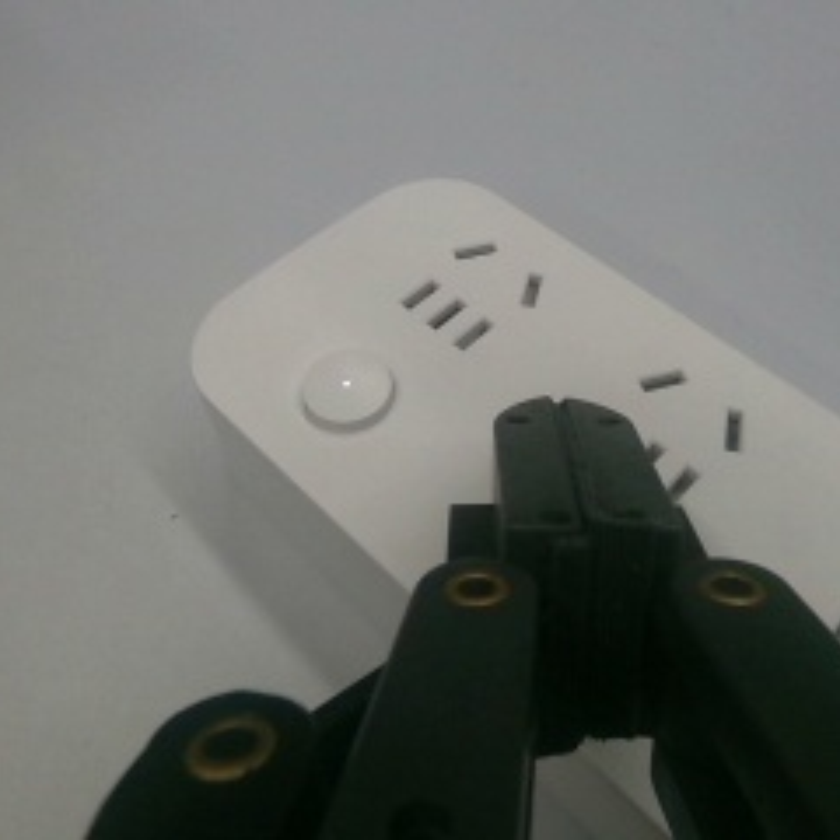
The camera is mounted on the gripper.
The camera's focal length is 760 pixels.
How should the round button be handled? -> Press it gently straight down with the closed fingertips, keeping clear of the socket slots.
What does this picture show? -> A black gripper with closed jaws is held over a white power strip with slotted outlets and a round button, resting on a pale surface.
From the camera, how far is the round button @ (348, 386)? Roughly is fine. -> 12 cm
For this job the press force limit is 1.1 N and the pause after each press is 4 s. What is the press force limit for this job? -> 1.1 N
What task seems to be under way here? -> The gripper seems to be moving in to press the button, though the photo alone doesn't make that certain.
